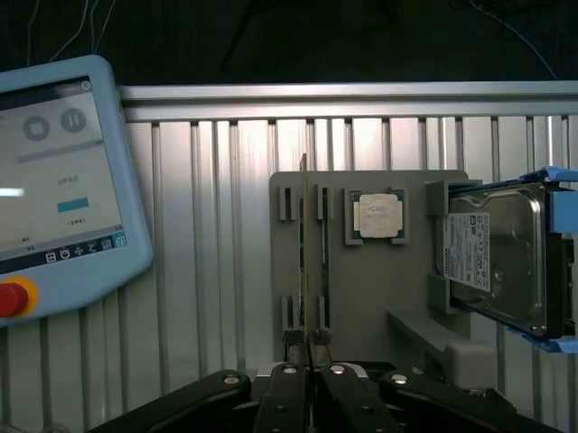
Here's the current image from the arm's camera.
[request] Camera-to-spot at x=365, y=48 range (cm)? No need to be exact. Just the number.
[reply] 120
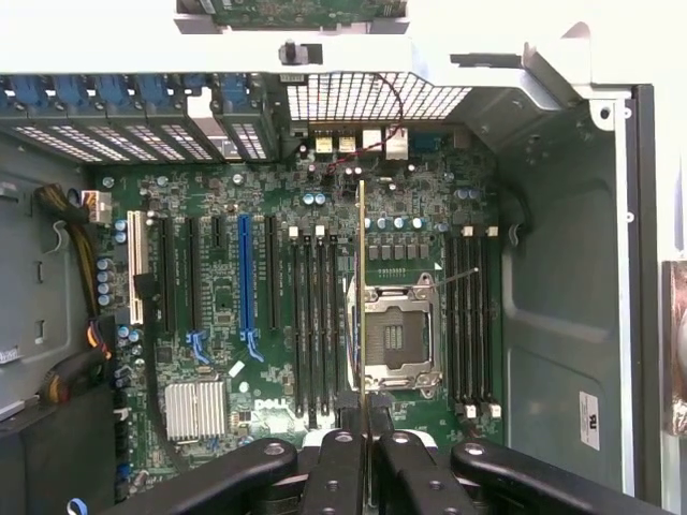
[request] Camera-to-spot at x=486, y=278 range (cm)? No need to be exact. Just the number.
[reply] 35
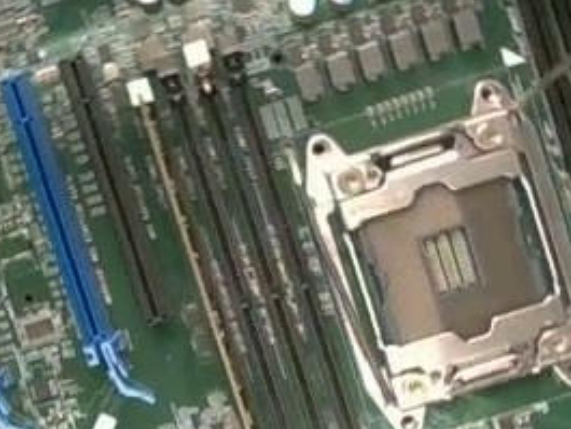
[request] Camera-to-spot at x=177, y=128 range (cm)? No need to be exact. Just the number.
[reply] 27
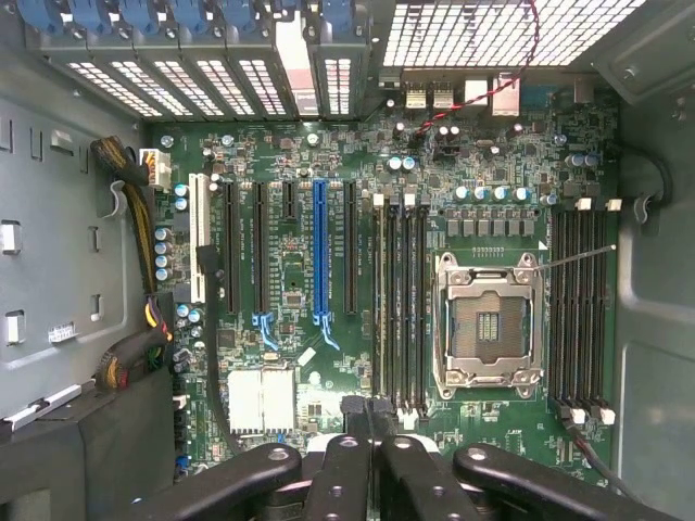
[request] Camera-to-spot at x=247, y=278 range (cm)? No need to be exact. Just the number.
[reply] 30
